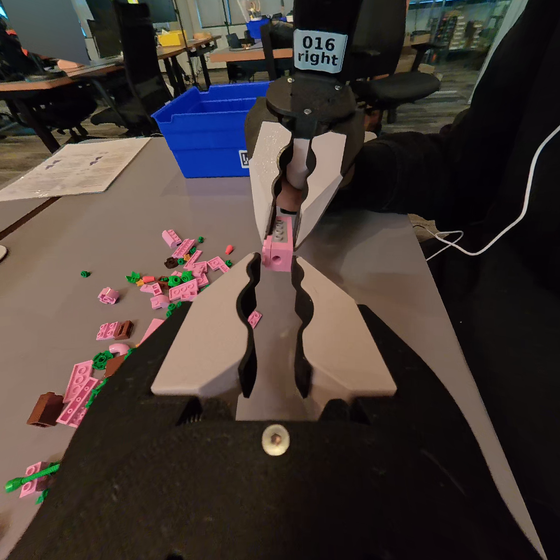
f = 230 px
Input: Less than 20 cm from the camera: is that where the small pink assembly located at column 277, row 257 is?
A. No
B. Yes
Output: B
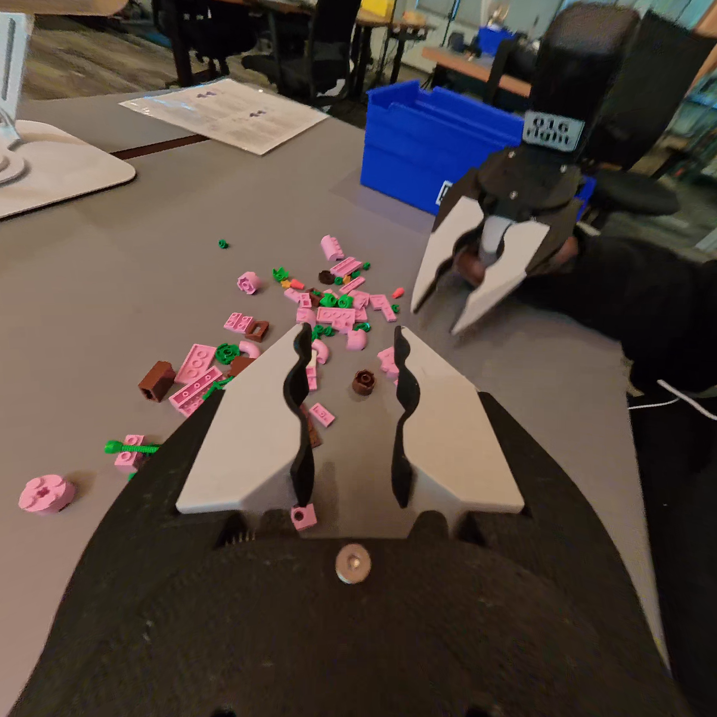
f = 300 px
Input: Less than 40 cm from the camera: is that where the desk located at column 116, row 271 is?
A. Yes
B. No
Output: A
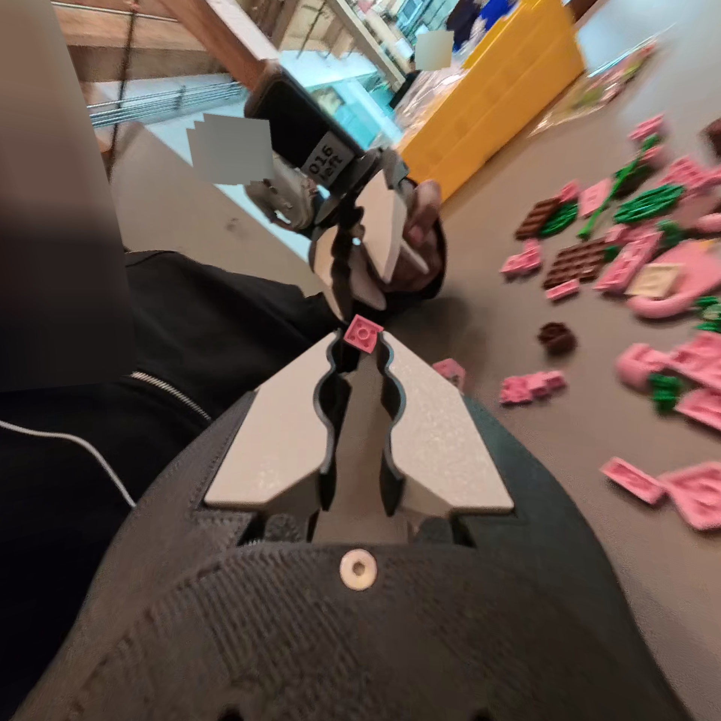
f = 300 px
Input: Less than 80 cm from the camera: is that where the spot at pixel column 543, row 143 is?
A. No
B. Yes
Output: B
